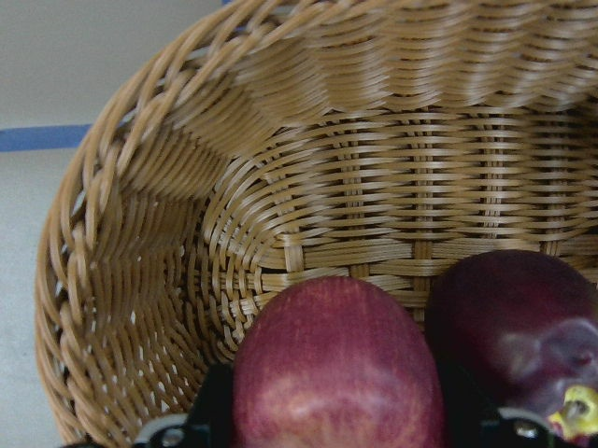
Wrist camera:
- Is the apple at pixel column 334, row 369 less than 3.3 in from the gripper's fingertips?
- yes
